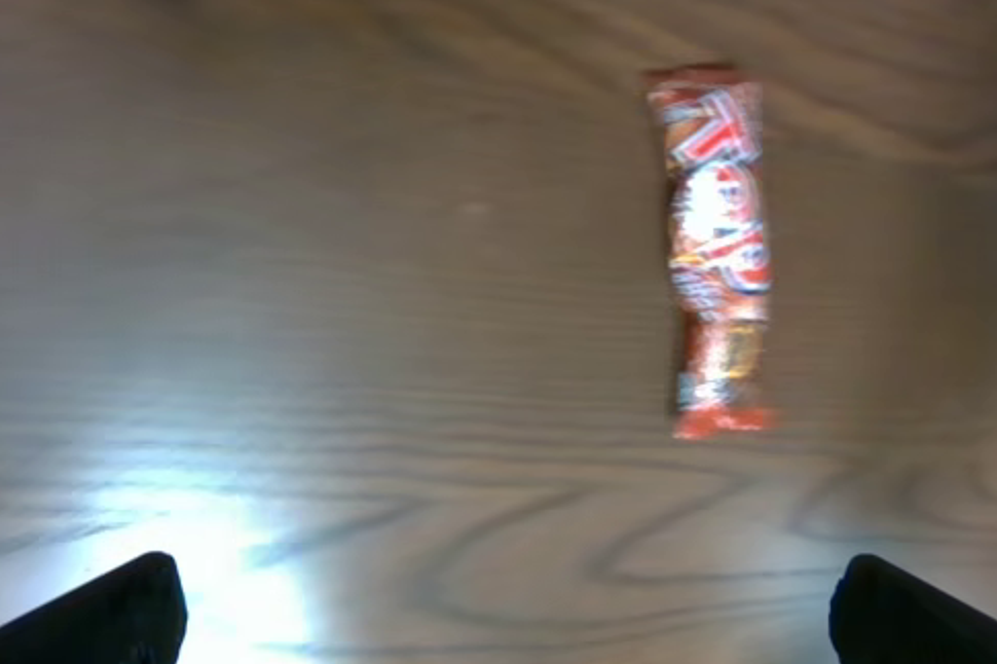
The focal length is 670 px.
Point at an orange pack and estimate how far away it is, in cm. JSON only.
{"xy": [702, 97], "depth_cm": 29.4}
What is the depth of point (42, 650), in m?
0.07
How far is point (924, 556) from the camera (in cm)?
47.5
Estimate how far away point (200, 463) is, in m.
0.25
